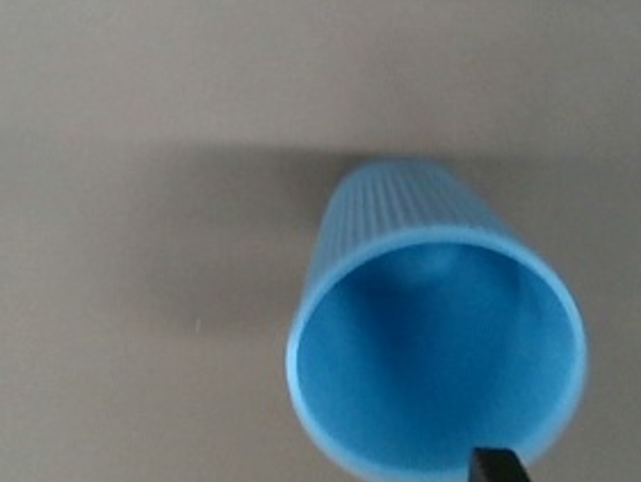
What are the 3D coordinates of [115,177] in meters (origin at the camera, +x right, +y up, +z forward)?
(-0.079, 0.025, 0.335)

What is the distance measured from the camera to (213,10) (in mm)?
312

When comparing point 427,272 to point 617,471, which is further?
point 617,471

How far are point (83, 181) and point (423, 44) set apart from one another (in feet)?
0.454

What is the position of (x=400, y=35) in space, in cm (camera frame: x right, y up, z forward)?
(2.9, 7.5, 31.8)

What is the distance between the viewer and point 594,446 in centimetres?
38.8

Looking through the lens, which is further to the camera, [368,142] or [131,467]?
[131,467]

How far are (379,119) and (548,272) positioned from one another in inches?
4.22

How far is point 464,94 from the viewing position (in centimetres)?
32.7

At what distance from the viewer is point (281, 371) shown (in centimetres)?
36.9

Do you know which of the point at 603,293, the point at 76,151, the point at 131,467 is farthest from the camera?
the point at 131,467

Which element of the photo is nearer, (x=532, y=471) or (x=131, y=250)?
(x=131, y=250)

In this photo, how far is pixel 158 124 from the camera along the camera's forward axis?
0.327 m

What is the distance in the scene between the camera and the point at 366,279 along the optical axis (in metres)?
0.351

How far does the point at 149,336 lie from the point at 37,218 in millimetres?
66

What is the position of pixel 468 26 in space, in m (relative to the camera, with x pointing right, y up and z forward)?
(0.053, 0.078, 0.318)

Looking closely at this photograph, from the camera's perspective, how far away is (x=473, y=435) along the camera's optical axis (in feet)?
0.912

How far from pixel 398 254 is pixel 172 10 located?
0.415ft

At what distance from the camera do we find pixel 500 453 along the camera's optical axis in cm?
15.1

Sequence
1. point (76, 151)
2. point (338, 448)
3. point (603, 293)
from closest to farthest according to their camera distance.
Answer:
point (338, 448) → point (76, 151) → point (603, 293)

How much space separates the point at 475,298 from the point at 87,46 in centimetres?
16.9

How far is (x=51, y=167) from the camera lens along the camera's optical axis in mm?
333

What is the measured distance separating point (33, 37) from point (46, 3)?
0.54 inches
